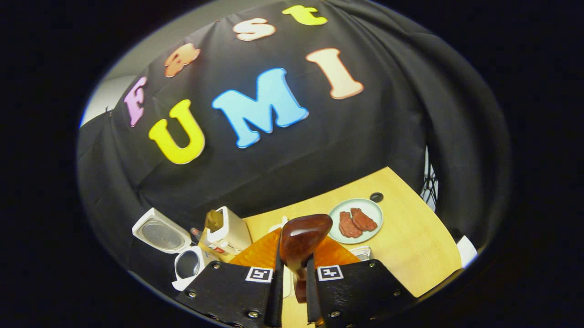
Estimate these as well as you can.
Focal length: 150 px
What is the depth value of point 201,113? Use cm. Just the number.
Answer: 52.3
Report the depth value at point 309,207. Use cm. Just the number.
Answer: 61.8
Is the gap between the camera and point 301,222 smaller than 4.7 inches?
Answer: yes
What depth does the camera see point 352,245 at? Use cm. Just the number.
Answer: 37.4
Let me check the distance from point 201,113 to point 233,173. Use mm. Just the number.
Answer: 362
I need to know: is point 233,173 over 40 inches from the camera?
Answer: no
